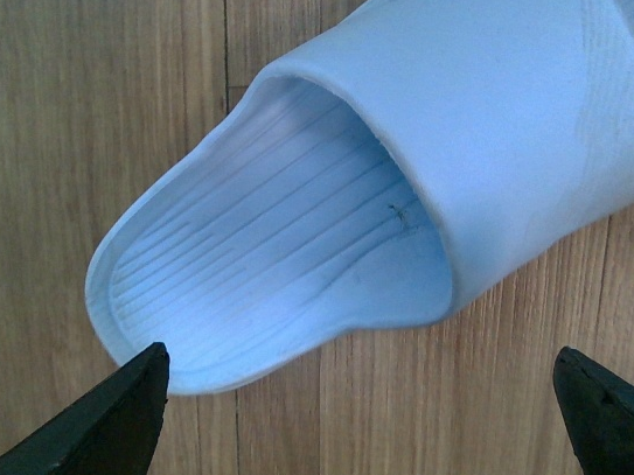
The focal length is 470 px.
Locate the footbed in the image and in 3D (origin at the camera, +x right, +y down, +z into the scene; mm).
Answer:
(290, 274), at (-10, 13, 167)

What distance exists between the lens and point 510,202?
111 mm

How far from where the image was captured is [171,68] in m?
0.184

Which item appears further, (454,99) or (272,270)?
(272,270)

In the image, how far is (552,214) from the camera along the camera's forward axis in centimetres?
11.7

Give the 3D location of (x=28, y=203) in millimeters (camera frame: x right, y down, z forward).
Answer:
(-122, -14, 198)

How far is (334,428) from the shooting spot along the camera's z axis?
0.620ft

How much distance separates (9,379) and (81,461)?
17.8cm

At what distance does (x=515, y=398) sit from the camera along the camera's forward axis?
177mm

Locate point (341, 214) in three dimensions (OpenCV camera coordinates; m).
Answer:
(0.009, -0.008, 0.163)

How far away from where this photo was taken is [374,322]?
14.9 cm

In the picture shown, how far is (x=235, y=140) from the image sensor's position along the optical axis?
16.0 cm

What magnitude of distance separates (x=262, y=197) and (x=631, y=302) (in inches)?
5.52

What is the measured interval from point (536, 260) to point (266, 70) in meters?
0.117

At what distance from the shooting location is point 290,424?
192mm

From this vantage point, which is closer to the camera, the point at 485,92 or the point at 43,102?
the point at 485,92

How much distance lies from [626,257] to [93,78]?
215 mm

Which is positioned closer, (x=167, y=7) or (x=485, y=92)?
(x=485, y=92)
